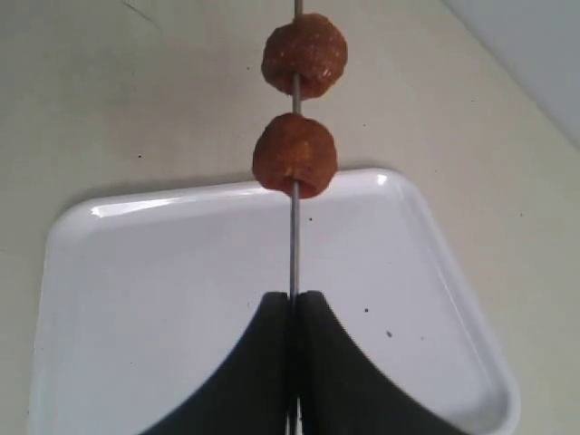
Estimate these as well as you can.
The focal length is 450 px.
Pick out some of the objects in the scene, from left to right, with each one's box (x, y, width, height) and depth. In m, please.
white tray: [28, 169, 492, 266], 0.277 m
brown meatball: [252, 113, 85, 85], 0.112 m
brown meatball: [261, 14, 87, 86], 0.121 m

